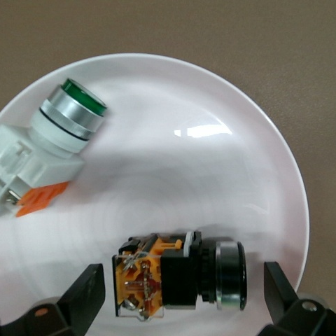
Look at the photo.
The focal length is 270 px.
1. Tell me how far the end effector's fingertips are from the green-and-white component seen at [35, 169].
9.7 cm
